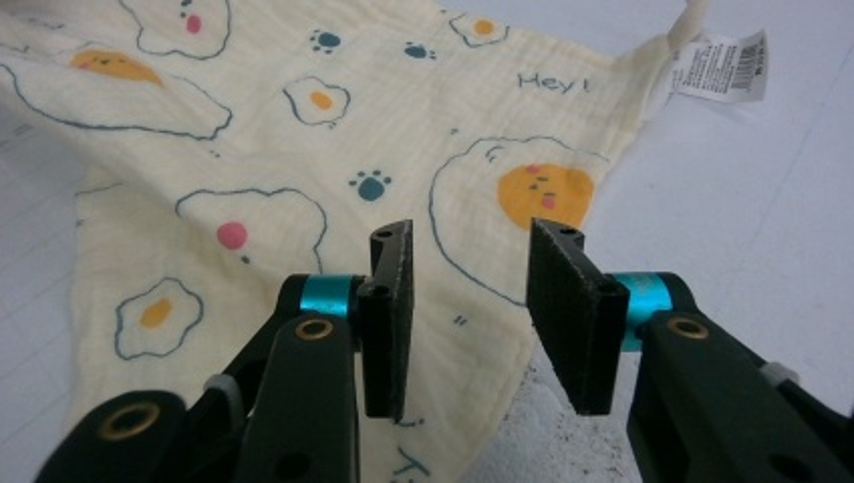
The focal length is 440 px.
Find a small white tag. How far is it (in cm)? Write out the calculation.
Position in the image: (720, 67)
Opposite edges: (671, 72), (766, 65)
Span in pixels = sqrt((766 - 671)^2 + (72 - 65)^2) = 95 px
Real span ≈ 4.5 cm
Depth = focal length * real span / span in pixels = 440 * 4.5 / 95 = 20.8 cm
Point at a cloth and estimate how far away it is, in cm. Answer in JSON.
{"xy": [282, 125], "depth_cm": 18.7}
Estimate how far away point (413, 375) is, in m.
0.129
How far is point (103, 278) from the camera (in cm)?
14.8
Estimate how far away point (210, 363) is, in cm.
13.1
